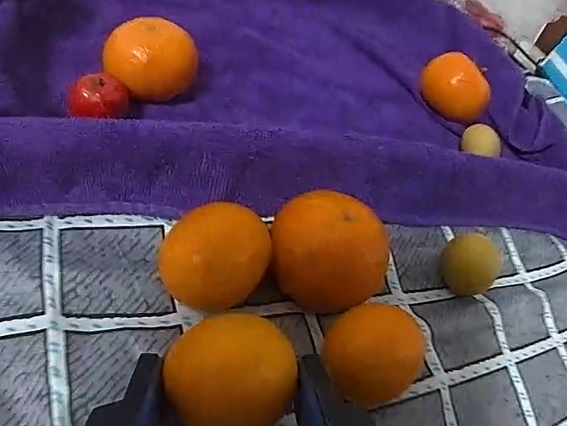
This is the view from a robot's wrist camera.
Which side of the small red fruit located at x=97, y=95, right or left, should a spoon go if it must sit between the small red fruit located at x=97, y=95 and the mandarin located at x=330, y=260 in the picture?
right
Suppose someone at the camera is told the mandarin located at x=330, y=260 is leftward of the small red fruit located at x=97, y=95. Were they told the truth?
no
